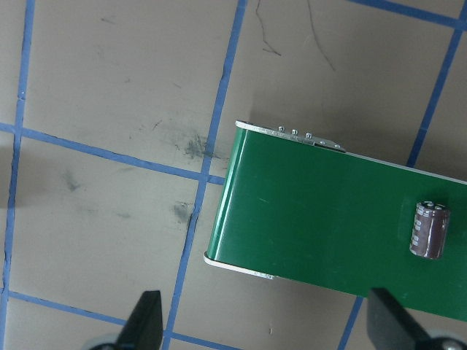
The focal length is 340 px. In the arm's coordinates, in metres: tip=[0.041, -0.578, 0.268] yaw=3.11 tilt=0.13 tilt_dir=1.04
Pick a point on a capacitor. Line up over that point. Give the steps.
Capacitor: at (432, 215)
Where the gripper would land: (258, 190)
Gap right in the picture ≈ 0.173 m
Gap up in the picture ≈ -0.020 m
Picture right, in the arm's axes = (cos(yaw), sin(yaw)) = (cos(3.11), sin(3.11)) = (-1.000, 0.032)
Picture up, in the arm's axes = (-sin(yaw), cos(yaw)) = (-0.032, -1.000)
Move = gap right · picture right + gap up · picture up = 0.173 · (-1.000, 0.032) + (-0.020) · (-0.032, -1.000) = (-0.172, 0.026) m
Goal = tip + move = (0.041, -0.578) + (-0.172, 0.026) = (-0.131, -0.552) m
Distance to move = √((-0.172)² + 0.026²) = 0.174 m
Lined up to begin with (within 0.02 m)? 0.174 ≥ 0.02, so no
